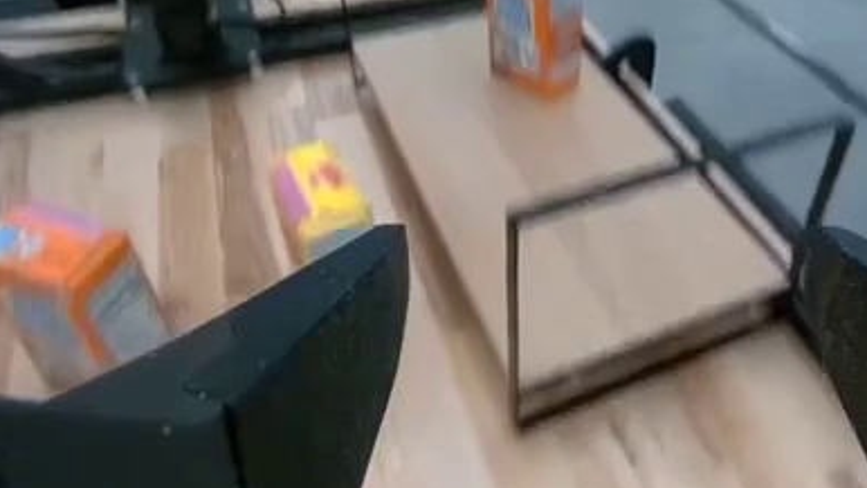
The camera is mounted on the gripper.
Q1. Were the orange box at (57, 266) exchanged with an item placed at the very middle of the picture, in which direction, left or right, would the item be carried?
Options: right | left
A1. left

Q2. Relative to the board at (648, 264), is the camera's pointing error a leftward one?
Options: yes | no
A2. yes

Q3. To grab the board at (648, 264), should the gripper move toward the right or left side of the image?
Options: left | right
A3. right

